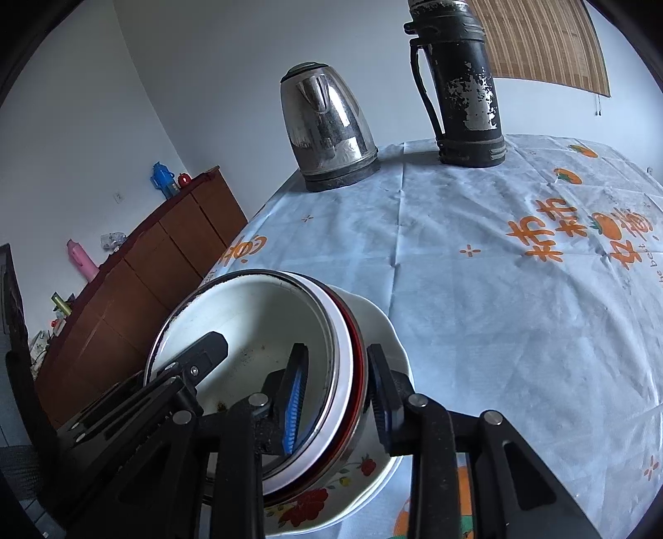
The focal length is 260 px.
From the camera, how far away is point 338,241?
309 mm

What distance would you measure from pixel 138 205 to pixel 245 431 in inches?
96.86

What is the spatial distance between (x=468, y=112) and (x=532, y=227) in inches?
8.65

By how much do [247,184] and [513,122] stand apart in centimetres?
219.1

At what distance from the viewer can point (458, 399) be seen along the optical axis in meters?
0.137

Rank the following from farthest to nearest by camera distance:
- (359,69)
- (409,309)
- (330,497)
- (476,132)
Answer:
(359,69) > (476,132) > (409,309) > (330,497)

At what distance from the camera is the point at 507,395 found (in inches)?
4.90

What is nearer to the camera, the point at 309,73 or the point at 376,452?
the point at 376,452

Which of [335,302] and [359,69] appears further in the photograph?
[359,69]

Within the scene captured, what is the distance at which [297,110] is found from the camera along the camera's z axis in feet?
1.198

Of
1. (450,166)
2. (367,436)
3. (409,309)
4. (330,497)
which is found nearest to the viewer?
(330,497)

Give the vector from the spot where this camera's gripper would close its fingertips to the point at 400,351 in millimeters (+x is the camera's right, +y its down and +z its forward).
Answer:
(34, -1, 2)

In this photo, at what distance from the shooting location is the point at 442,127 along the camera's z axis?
0.362 metres

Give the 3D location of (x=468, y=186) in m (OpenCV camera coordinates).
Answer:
(0.191, -0.141, 0.308)

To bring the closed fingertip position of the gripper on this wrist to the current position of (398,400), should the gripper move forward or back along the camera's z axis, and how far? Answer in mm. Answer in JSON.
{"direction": "back", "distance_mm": 53}

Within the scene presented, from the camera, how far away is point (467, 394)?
0.138 m

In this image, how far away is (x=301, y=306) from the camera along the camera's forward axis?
0.122 metres

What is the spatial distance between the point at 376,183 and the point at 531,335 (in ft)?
1.113

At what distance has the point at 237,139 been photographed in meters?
1.755

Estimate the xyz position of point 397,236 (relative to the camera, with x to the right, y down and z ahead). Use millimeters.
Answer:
(71, -55, 277)

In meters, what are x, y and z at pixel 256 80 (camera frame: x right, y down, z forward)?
(-0.562, -1.484, 1.332)

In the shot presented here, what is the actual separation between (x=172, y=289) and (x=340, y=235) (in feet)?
5.908

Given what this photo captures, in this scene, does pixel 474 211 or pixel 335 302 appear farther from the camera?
pixel 474 211

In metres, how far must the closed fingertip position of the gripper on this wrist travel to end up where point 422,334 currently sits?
0.084

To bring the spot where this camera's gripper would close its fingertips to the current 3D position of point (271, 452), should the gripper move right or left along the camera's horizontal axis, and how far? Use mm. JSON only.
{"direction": "left", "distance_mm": 20}

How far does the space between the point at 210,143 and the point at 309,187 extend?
203.0 centimetres

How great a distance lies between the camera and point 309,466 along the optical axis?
2.72 inches
